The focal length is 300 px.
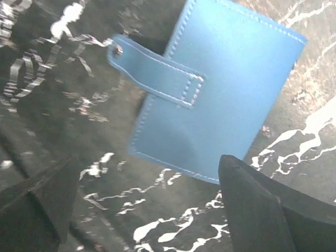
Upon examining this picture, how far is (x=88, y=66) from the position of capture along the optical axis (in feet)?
0.710

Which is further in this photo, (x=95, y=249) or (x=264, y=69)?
(x=95, y=249)

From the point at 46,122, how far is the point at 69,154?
0.102 ft

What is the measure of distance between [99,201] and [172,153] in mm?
90

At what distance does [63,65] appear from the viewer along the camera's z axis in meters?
0.219

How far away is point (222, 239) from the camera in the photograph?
0.778 ft

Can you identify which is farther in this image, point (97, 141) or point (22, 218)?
point (97, 141)

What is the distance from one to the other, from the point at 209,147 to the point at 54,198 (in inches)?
4.11

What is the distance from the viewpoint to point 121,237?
0.820 ft

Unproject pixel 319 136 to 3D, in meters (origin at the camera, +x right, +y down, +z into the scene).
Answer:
(0.101, 0.007, 0.207)

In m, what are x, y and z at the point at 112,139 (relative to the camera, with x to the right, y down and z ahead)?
(-0.042, 0.010, 0.228)

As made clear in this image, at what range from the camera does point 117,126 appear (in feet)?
0.739

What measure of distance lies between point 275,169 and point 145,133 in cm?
9.8

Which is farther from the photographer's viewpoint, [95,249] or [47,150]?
[95,249]

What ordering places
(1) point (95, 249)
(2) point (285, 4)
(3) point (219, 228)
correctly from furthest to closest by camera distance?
(1) point (95, 249) > (3) point (219, 228) > (2) point (285, 4)

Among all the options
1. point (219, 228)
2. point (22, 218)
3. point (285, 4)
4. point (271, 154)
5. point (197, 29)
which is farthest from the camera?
point (219, 228)

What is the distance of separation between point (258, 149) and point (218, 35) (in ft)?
0.287

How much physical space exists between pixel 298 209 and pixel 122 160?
0.556 feet

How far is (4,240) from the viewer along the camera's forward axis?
0.079 m

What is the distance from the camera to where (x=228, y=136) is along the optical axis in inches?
7.50

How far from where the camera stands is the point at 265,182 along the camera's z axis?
0.104 m

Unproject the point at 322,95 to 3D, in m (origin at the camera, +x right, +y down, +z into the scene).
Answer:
(0.099, -0.020, 0.200)

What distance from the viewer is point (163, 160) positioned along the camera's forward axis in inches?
7.56
